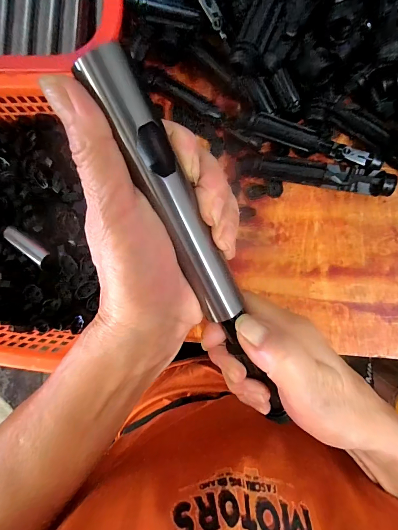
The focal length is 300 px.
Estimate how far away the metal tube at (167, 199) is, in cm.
15.3
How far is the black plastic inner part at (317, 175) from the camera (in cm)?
29.8
